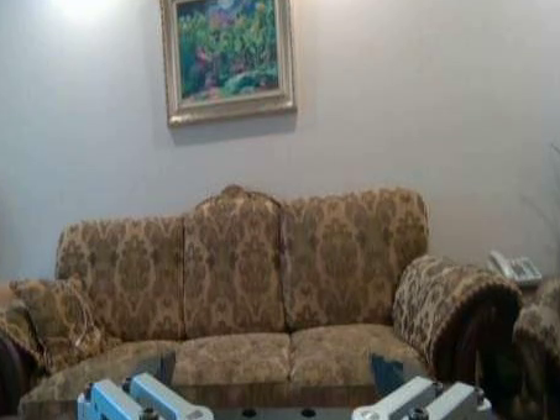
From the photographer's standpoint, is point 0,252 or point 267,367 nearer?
point 267,367

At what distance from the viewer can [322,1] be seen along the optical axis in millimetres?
2414

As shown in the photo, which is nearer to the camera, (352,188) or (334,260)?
(334,260)

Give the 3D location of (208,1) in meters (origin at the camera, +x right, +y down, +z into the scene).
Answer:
(-0.433, -0.934, 2.412)

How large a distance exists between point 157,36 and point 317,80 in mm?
991

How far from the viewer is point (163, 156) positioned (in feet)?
7.977

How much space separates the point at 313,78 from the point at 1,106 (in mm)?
1977

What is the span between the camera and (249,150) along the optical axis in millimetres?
2424

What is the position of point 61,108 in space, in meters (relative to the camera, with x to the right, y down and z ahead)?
(-1.380, -0.484, 2.445)

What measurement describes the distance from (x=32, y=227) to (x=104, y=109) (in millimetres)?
735

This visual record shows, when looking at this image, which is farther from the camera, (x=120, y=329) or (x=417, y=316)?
(x=120, y=329)

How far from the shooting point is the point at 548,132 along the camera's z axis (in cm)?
238.6

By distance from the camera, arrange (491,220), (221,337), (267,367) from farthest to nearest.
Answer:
(491,220), (221,337), (267,367)

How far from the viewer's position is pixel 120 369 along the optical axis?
5.205ft

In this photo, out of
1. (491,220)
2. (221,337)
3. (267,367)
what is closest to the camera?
(267,367)

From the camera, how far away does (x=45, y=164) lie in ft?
8.011

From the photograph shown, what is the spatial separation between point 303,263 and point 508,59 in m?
1.472

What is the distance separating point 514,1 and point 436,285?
1523 mm

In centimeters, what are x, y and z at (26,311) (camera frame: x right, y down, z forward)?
(-116.4, 35.0, 174.0)

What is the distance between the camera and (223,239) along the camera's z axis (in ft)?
6.993

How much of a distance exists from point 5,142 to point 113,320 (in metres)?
1.229

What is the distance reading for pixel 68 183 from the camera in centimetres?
243.7

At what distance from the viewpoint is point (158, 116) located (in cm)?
243.3
